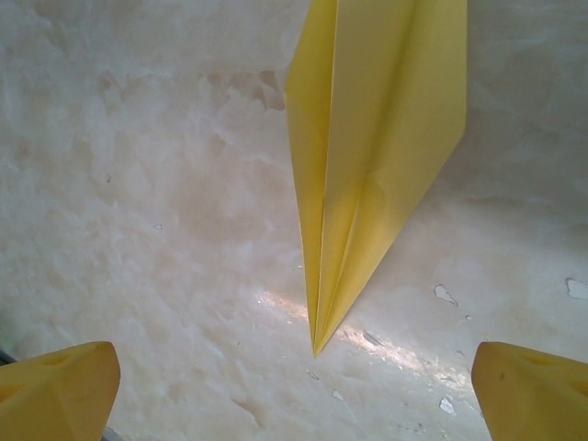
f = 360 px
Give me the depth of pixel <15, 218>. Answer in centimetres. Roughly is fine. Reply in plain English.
The camera is separated from pixel <15, 218> by 32 centimetres.
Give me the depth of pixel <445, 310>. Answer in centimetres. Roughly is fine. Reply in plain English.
The range from the camera to pixel <445, 310> is 17 centimetres.
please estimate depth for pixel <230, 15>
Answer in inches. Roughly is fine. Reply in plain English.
Pixel <230, 15> lies at roughly 8 inches from the camera.
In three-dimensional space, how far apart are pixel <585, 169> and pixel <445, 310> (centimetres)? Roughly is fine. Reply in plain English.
The distance of pixel <585, 169> from pixel <445, 310> is about 8 centimetres.
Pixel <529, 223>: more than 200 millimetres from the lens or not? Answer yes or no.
no
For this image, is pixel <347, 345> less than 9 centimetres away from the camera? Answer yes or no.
no
